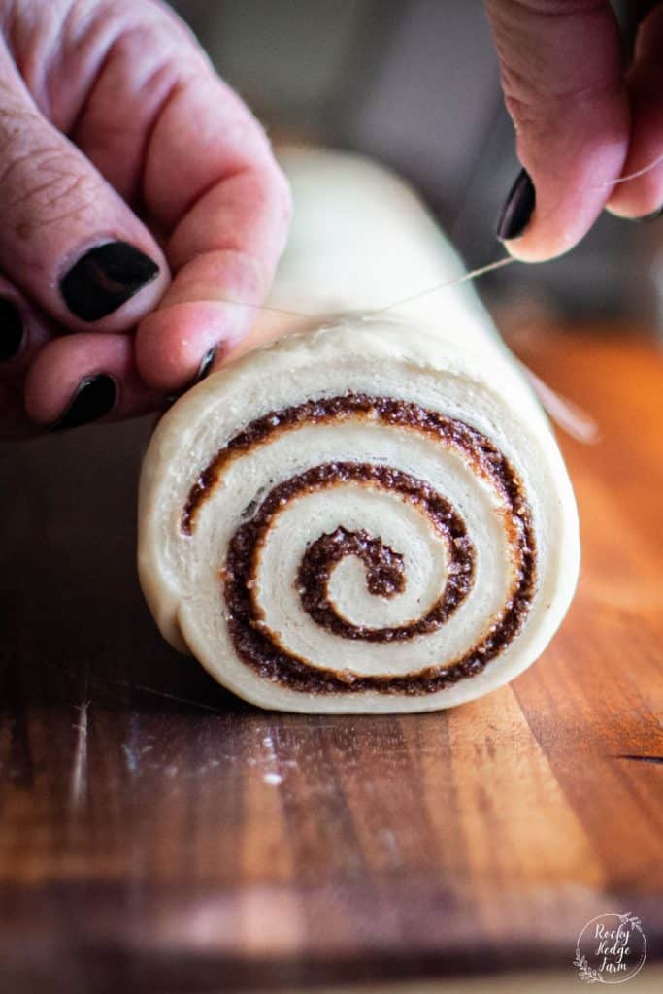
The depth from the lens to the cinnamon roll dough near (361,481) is 10 inches.
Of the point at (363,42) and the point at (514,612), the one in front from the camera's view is the point at (514,612).
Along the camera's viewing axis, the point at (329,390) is 10 inches out.
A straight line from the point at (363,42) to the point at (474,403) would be 5 inches long.
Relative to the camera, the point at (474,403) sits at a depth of 10 inches.
